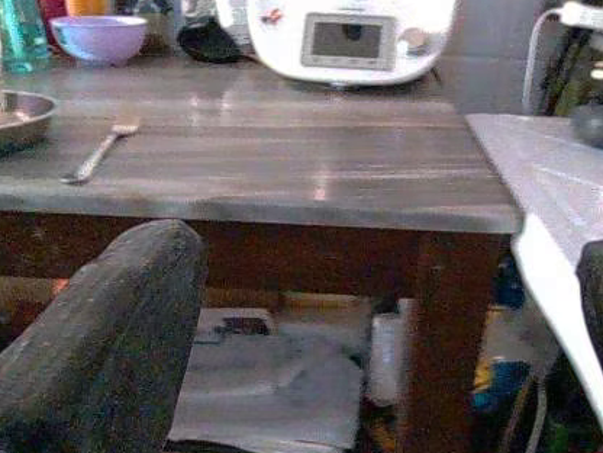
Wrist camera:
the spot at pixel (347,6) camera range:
779 mm
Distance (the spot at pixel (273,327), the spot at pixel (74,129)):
524 mm
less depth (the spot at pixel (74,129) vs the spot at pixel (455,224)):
the spot at pixel (455,224)
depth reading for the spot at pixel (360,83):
756 mm
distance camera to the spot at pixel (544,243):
378 mm
